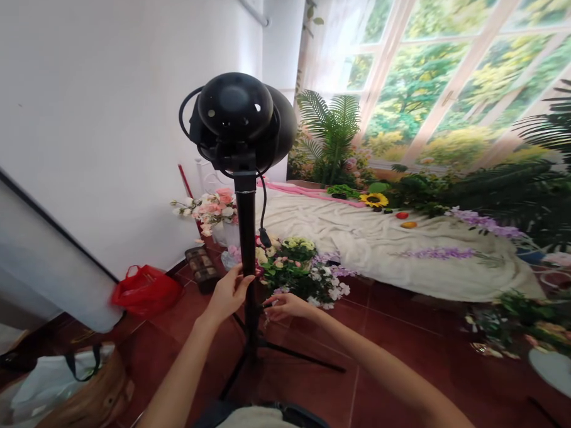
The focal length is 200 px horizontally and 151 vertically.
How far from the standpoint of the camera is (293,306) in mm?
481

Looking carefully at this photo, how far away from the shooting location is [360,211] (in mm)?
1998

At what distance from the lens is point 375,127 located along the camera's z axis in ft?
6.763

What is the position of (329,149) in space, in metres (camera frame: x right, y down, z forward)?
(0.426, -0.862, 2.132)

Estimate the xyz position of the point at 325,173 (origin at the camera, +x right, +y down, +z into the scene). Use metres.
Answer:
(0.420, -0.598, 2.329)

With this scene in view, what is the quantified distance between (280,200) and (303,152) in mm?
850

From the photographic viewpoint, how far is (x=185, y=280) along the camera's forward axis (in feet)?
4.725

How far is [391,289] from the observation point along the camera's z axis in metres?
1.757

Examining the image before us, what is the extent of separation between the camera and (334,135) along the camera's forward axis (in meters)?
2.022

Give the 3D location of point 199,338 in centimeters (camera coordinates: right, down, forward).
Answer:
(-13.9, 26.6, 30.4)

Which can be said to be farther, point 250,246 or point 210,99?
point 250,246

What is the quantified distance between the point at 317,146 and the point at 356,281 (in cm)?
164.6

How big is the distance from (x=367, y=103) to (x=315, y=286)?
2.056m

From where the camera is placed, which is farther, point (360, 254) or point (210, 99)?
point (360, 254)

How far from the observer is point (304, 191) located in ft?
7.147

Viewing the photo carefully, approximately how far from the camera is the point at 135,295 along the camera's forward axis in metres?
1.076

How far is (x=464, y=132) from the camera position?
6.139 feet

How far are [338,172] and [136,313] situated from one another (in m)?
2.557

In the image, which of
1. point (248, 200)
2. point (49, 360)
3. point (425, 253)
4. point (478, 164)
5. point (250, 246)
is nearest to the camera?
point (248, 200)

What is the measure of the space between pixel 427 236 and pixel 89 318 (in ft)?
7.594

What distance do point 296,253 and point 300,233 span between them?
0.277 metres

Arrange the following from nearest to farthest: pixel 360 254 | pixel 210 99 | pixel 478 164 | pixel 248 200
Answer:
pixel 210 99, pixel 248 200, pixel 360 254, pixel 478 164

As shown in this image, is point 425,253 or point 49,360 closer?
point 49,360
